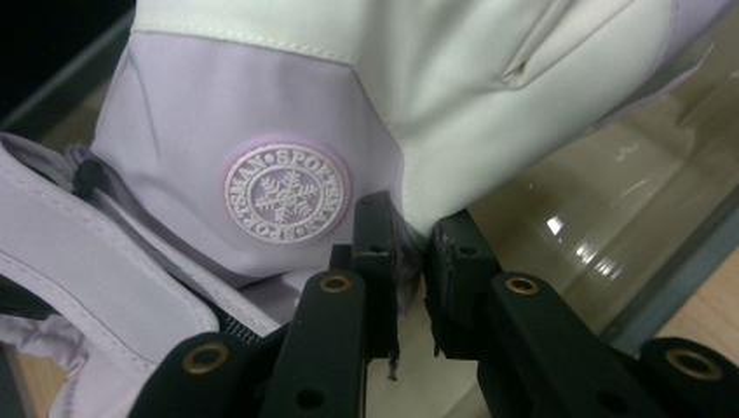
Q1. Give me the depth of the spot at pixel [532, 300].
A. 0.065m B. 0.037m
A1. A.

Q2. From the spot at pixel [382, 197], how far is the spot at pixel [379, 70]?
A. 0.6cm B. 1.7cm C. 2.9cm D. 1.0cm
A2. C.

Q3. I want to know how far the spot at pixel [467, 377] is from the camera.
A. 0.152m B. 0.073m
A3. A.

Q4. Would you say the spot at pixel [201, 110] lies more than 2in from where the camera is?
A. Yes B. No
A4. A.

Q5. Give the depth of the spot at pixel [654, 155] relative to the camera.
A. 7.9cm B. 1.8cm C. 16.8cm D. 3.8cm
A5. C.

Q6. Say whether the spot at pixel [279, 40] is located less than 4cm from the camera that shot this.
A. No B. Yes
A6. A.

